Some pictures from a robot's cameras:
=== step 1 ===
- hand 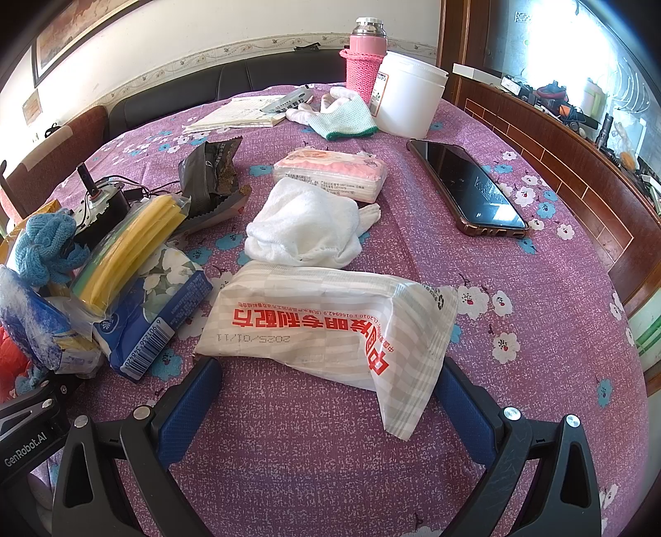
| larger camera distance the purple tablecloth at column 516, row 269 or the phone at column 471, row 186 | The phone. |
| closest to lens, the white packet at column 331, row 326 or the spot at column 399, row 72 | The white packet at column 331, row 326. |
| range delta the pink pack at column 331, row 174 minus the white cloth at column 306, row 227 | 53 mm. |
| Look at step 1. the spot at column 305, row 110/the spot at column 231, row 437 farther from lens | The spot at column 305, row 110. |
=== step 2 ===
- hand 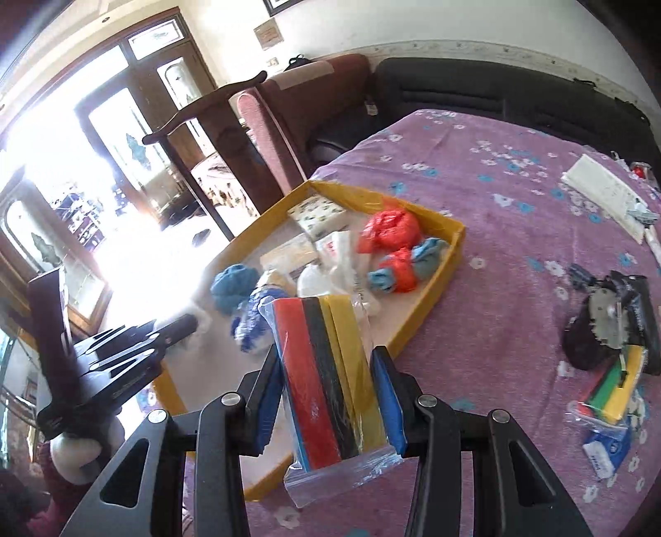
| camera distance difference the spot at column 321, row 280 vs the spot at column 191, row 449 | 158 mm. |
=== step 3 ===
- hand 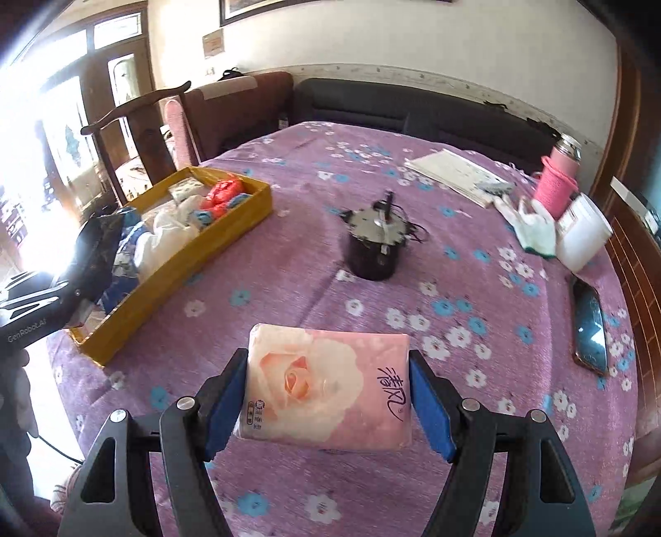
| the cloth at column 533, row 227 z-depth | 288 mm. |
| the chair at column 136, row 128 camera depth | 576 mm. |
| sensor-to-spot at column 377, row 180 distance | 405 mm. |
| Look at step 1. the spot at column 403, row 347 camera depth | 85 mm. |
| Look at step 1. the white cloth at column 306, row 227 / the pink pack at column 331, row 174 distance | 75 mm. |
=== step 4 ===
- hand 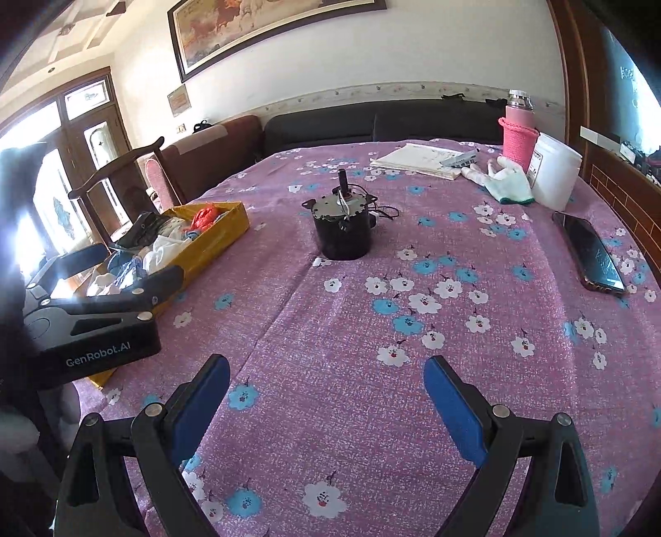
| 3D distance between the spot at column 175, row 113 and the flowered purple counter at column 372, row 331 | 2950 mm. |
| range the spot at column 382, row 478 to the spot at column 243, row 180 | 653 mm. |
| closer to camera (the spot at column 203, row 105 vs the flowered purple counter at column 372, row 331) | The flowered purple counter at column 372, row 331. |
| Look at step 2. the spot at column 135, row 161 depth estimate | 1982 mm. |
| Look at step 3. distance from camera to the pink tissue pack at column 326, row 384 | 99 mm. |
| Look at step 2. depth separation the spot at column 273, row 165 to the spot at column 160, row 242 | 1016 mm. |
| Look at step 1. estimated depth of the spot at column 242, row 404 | 101 mm. |
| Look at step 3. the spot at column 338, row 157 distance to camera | 488 mm. |
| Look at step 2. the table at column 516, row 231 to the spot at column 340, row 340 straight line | 262 mm. |
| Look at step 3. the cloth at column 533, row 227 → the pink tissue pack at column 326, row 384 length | 394 mm. |
